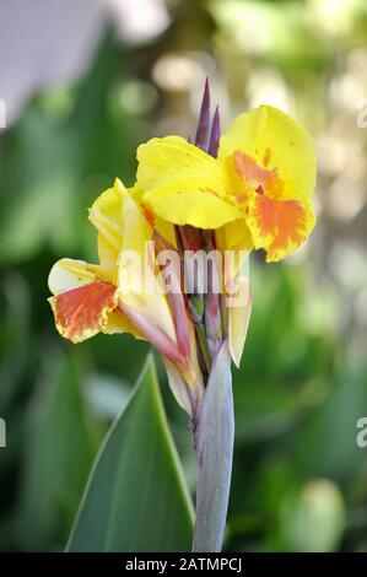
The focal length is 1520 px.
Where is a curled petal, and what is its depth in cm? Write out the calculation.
Location: (274, 149)
Endpoints: (235, 120), (314, 181)
Size in the image = sqrt((314 - 235)^2 + (181 - 120)^2) = 100 px
Real size: about 4.8 cm
Distance from the camera = focal length * real size / size in the image = 1520 * 4.8 / 100 = 73.0 cm
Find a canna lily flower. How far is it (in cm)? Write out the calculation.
Location: (215, 292)
Endpoints: (193, 550), (208, 86)
Size in the image = sqrt((208 - 193)^2 + (550 - 86)^2) = 464 px
Real size: about 22.4 cm
Distance from the camera = focal length * real size / size in the image = 1520 * 22.4 / 464 = 73.4 cm
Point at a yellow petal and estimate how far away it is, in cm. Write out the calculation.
Location: (140, 270)
Endpoints: (122, 188), (174, 343)
Size in the image = sqrt((174 - 122)^2 + (343 - 188)^2) = 163 px
Real size: about 7.8 cm
Distance from the camera = focal length * real size / size in the image = 1520 * 7.8 / 163 = 72.7 cm
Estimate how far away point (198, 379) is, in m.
0.753
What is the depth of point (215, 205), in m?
0.695
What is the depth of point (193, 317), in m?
0.743
